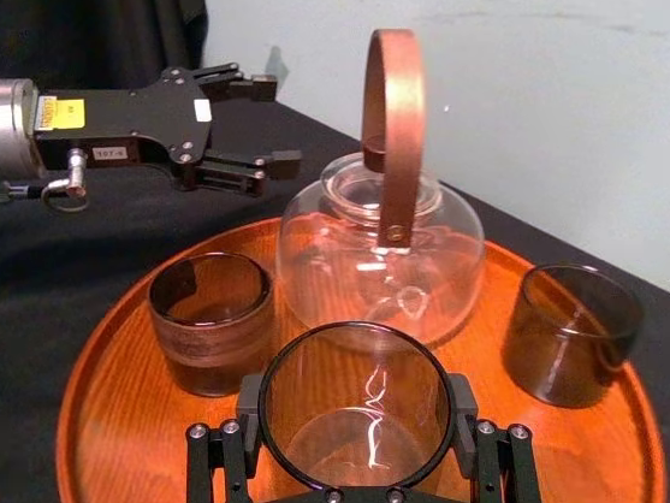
The spot at <233, 356> is at a depth of 25.7 centimeters.
The spot at <12, 217> is at a depth of 45.3 centimeters.
The spot at <12, 15> is at a depth of 73.8 centimeters.
The spot at <662, 128> is at a depth of 34.2 centimeters.
The spot at <487, 447> is at a depth of 14.9 centimeters.
